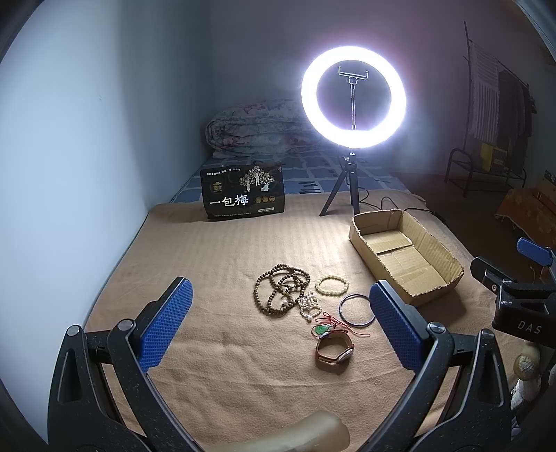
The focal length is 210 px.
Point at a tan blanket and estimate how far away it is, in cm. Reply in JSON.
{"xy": [238, 374], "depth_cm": 25.2}
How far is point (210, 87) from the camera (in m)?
1.289
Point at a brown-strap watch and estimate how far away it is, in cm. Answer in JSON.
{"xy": [336, 333], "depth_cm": 29.6}
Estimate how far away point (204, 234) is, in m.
0.556
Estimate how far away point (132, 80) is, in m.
0.465
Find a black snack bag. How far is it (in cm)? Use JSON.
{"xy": [234, 190], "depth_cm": 59.3}
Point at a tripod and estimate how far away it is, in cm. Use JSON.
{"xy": [350, 167], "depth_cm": 52.9}
